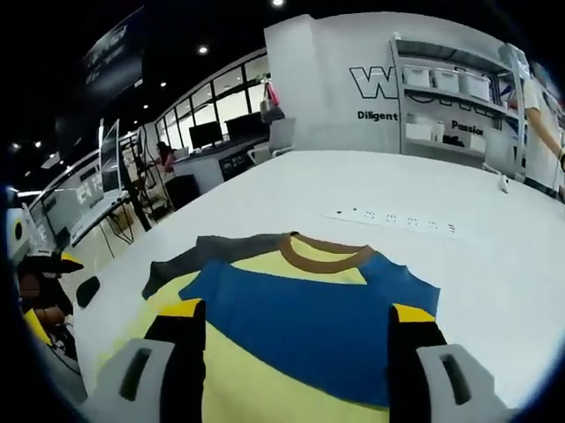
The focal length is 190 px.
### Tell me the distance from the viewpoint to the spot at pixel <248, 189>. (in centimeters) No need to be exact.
56

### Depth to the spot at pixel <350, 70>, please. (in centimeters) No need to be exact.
173

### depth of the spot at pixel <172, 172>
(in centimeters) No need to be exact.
248

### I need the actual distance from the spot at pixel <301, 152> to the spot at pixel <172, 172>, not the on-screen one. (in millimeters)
2547

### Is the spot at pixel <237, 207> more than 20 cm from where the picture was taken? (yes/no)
Yes.

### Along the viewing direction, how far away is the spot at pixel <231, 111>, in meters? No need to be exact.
3.30

